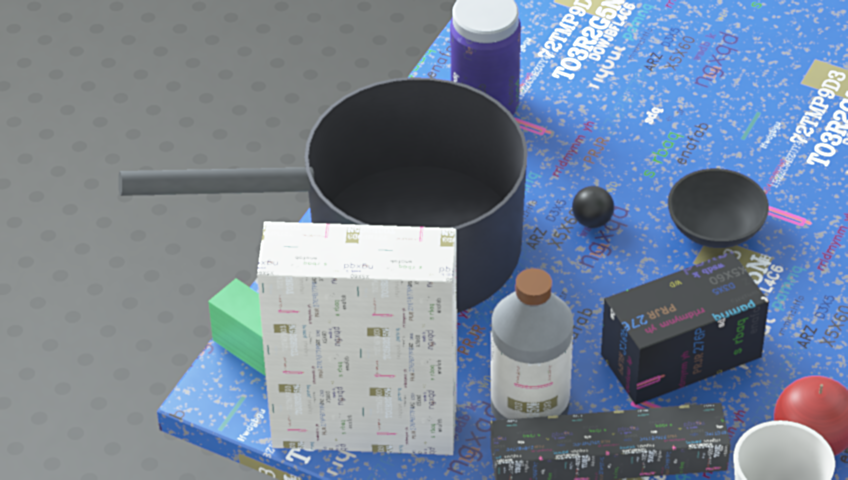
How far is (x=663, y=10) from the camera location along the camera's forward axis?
101.97 inches

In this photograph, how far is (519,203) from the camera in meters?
2.287

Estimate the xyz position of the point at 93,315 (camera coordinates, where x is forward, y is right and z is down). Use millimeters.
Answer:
(3126, -404, 92)

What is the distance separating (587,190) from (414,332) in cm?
34.1

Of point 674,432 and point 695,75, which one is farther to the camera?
point 695,75

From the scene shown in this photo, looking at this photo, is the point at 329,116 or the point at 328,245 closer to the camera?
the point at 328,245

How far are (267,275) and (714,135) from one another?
59.8 cm

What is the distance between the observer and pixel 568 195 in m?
2.414

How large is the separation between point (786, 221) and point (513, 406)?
0.363m

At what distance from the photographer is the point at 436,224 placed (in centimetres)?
238.4

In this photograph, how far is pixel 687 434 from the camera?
7.117 ft

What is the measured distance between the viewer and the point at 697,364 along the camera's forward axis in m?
2.236

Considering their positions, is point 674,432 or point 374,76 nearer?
point 674,432

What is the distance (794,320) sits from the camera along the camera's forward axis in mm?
2304

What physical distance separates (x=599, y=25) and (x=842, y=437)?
0.594 m

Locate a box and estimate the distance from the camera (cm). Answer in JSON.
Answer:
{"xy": [359, 336], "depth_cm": 209.5}

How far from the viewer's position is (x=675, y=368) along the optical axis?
7.301ft

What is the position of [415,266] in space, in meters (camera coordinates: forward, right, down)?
(2.051, -0.007, 0.021)
